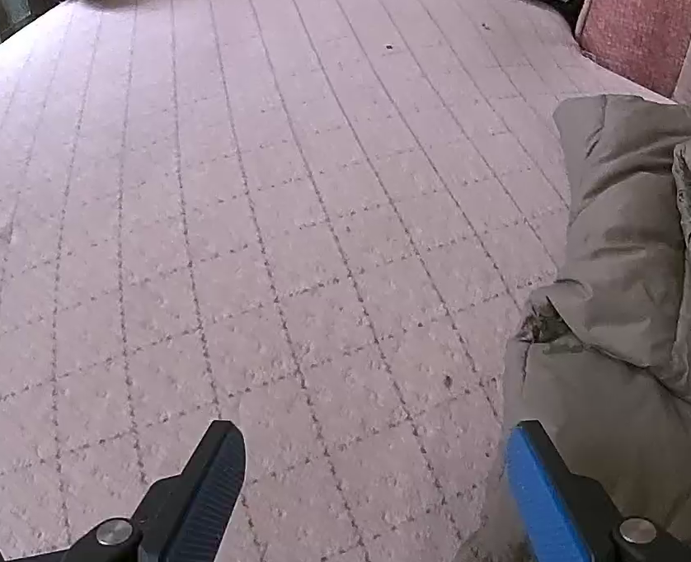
the spot at pixel column 293, row 285 camera distance ... 22 centimeters
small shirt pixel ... not in the image
